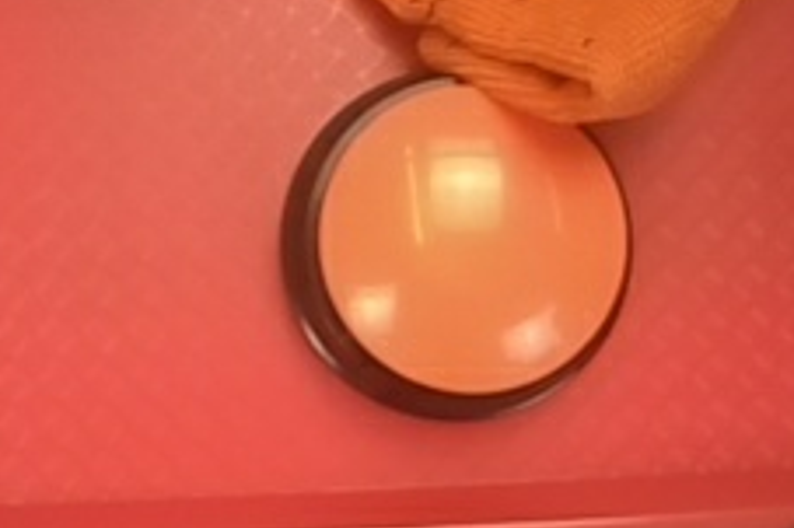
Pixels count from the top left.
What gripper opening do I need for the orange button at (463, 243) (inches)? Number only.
3.2
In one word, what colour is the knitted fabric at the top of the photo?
Orange
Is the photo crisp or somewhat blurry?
Somewhat blurry
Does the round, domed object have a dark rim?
Yes, it does
